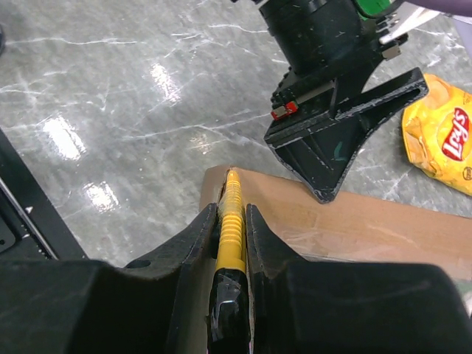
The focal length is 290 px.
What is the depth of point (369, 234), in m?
0.256
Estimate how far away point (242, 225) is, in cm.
12.1
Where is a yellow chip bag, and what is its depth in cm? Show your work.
Location: (436, 125)
Opposite edges: (436, 77), (436, 178)
Size in the image = 178 − 77 = 101 px
Physical size ≈ 16.7 cm
Depth = focal length × physical size ÷ size in the image = 290 × 16.7 ÷ 101 = 48.0 cm
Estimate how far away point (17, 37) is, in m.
0.365
